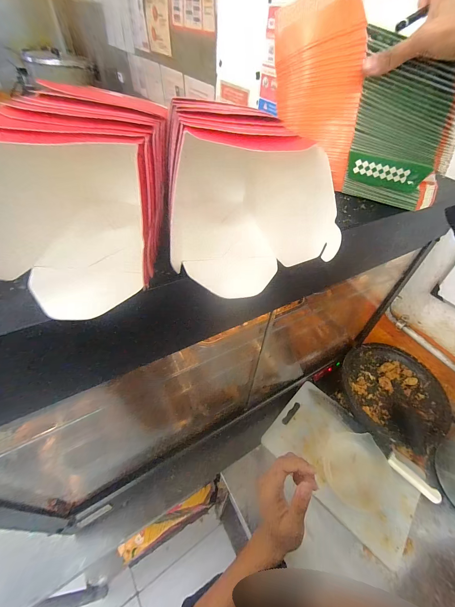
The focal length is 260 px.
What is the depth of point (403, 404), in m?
0.715
